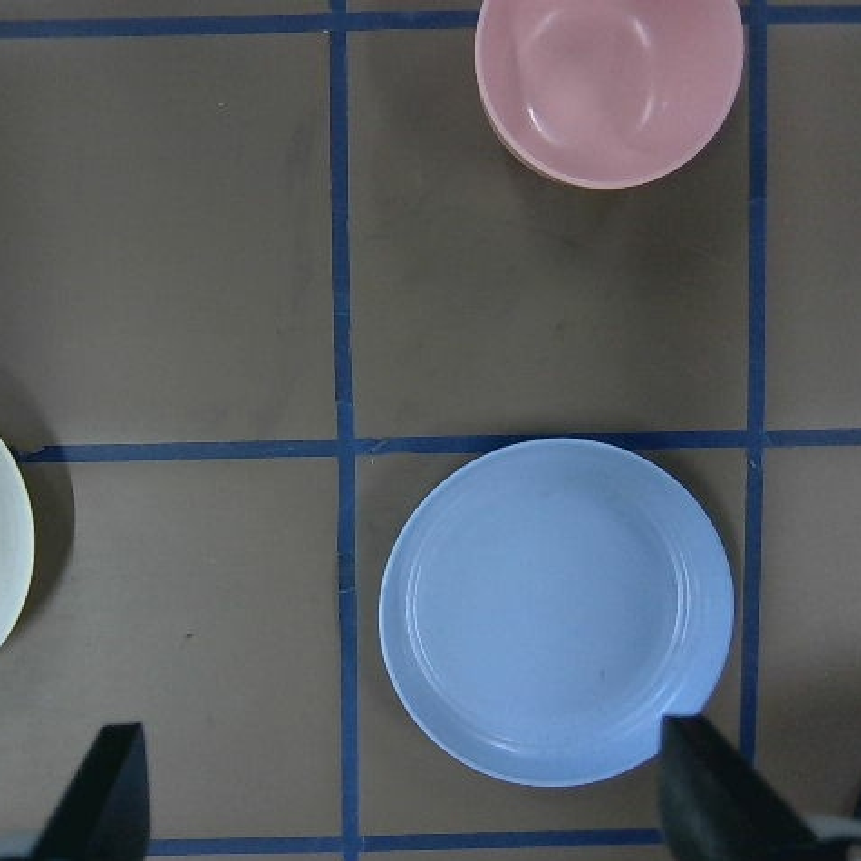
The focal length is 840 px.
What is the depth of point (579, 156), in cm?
47.1
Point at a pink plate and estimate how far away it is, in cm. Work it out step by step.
Pixel: (604, 91)
Edge pixels: (481, 94), (735, 94)
Size in pixels = 735 − 481 = 254 px
Physical size ≈ 13.0 cm
Distance = focal length × physical size / size in pixels = 840 × 13.0 / 254 = 43.0 cm
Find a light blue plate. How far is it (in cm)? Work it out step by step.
Pixel: (559, 590)
Edge pixels: (430, 736), (681, 485)
Size in pixels = √((681 − 430)² + (736 − 485)²) = 355 px
Physical size ≈ 20.3 cm
Distance = focal length × physical size / size in pixels = 840 × 20.3 / 355 = 48.0 cm
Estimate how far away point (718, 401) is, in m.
0.488
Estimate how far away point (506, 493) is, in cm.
48.4
